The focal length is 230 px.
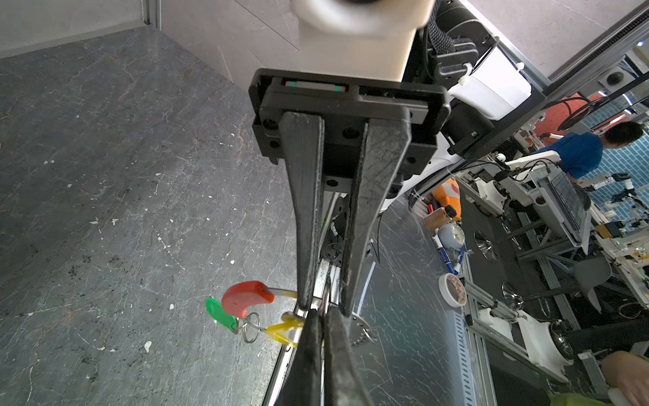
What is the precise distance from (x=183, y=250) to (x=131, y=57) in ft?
1.669

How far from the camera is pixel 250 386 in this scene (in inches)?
14.23

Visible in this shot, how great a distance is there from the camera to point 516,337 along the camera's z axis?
29.24 inches

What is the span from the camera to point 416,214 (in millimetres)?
850

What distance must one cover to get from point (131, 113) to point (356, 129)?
600 mm

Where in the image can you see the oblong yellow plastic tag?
(284, 332)

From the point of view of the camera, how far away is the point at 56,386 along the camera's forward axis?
0.273 meters

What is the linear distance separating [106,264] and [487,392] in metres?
0.882

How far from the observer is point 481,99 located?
11.77 inches

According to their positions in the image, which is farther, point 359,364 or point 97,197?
point 359,364

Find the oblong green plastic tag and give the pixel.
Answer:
(221, 315)

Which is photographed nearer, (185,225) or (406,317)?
(185,225)

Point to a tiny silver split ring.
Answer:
(251,328)

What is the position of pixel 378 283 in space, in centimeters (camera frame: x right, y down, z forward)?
(14.2, 22.1, 59.5)

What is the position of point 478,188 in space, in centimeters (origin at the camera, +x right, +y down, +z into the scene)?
(83.2, -2.1, 122.5)

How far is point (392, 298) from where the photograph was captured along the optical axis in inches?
23.31

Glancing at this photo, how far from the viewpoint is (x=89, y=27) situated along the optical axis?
0.554 metres

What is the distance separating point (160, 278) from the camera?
376 mm

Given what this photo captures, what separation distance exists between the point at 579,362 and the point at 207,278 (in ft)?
3.622

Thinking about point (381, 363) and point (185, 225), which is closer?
point (185, 225)

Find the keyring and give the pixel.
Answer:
[246, 297]
